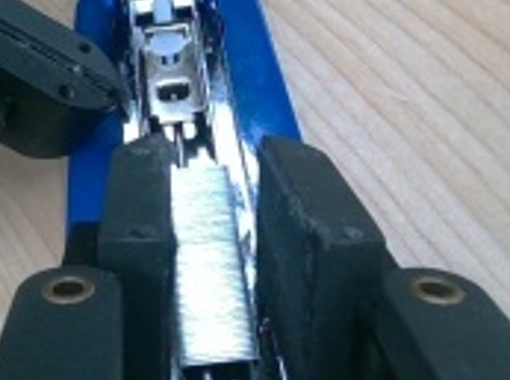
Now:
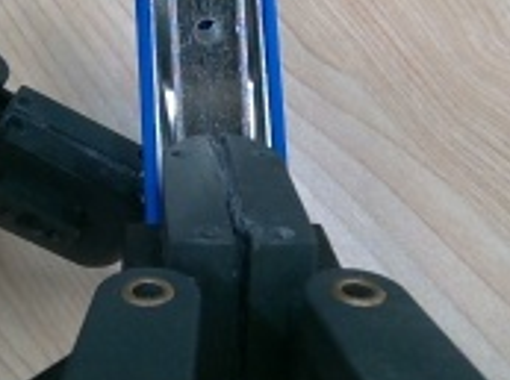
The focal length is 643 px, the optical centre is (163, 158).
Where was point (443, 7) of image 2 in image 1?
out of view
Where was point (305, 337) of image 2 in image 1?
on the gripper
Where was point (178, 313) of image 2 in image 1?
on the gripper
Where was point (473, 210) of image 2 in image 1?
out of view
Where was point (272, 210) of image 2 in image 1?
on the gripper
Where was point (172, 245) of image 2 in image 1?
on the gripper
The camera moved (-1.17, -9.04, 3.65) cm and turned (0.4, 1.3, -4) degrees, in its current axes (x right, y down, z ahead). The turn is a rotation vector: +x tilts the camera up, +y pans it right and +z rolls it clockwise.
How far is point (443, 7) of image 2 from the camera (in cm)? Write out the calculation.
Match in image 1: out of view, so can't triangulate
Depth by eye ≈ 19.5 cm
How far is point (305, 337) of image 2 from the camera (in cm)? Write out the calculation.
Match in image 1: it moves with the camera, so can't triangulate
Depth by eye ≈ 7.1 cm
